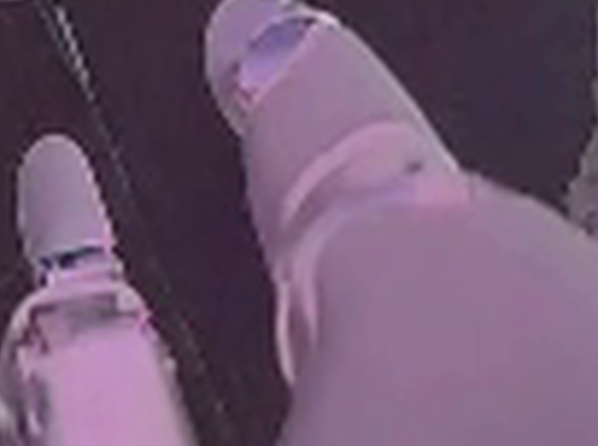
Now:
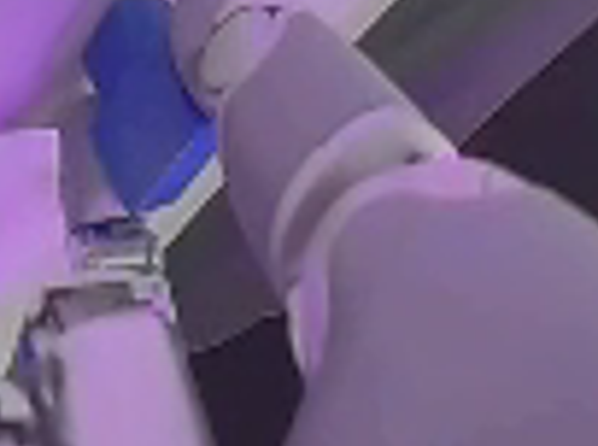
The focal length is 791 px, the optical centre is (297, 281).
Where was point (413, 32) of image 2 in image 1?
out of view
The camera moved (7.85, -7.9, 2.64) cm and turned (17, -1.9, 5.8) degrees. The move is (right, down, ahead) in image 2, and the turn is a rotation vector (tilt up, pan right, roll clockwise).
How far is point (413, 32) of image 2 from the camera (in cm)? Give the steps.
Same point in image 1: out of view, so can't triangulate
Estimated depth ≈ 28.8 cm
